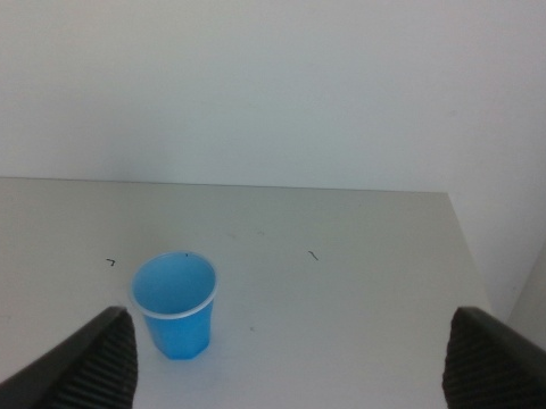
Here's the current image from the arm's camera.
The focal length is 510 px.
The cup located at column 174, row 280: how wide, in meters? About 0.061 meters.
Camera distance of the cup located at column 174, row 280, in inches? About 17.7 inches.
